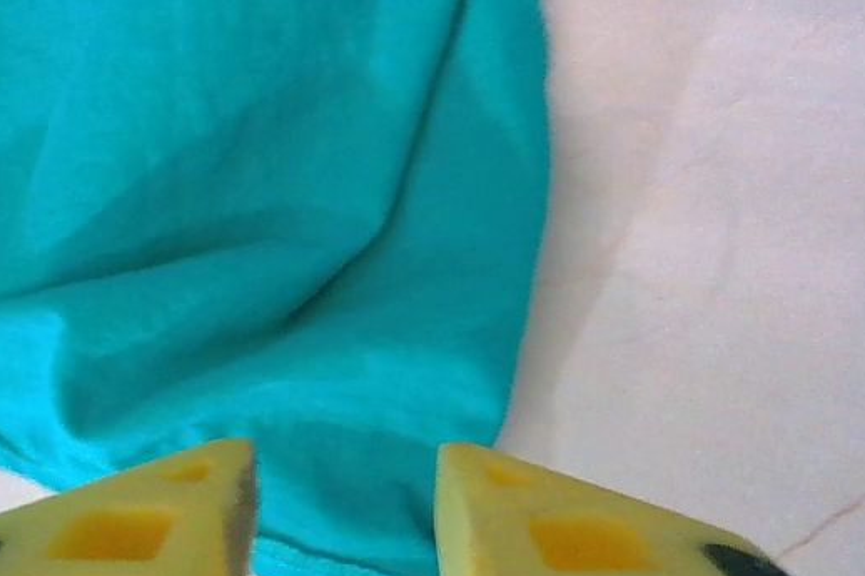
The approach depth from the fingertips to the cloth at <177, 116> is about 9.5 cm.
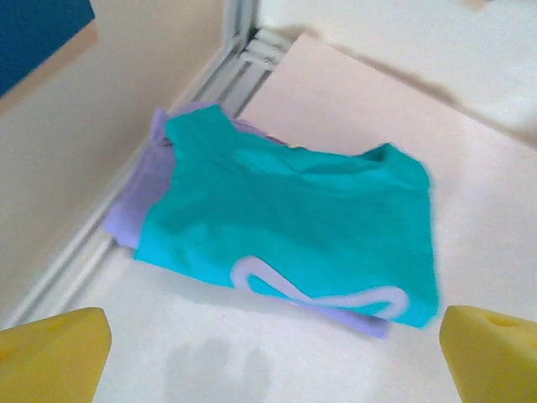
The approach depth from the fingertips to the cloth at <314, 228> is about 14.6 cm.
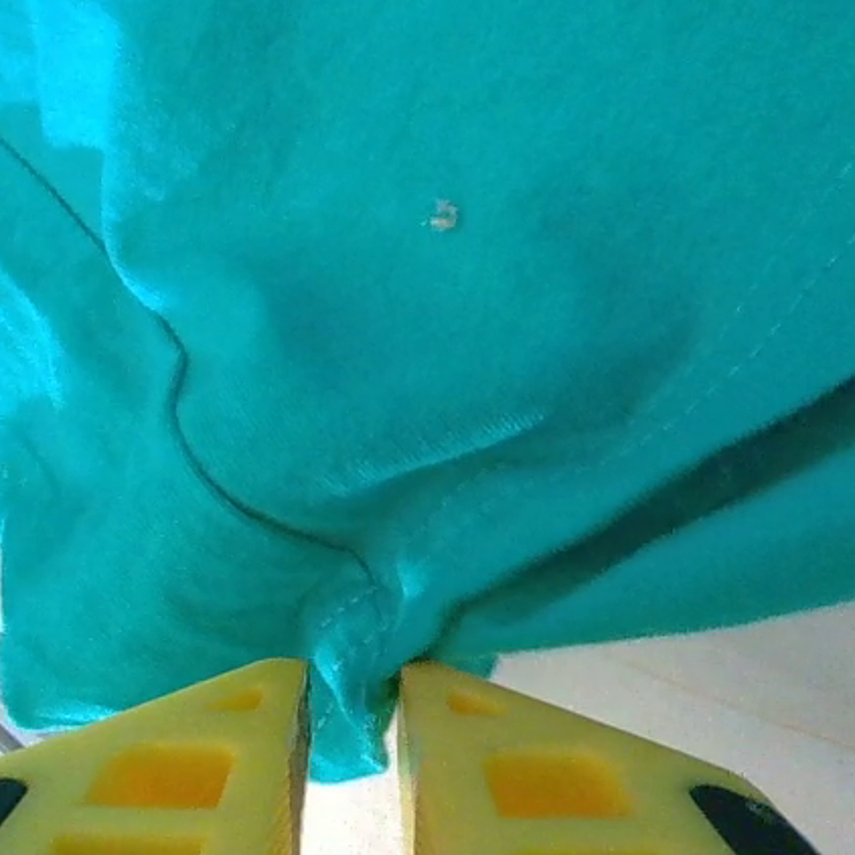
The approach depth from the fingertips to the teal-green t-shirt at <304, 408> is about 2.9 cm.
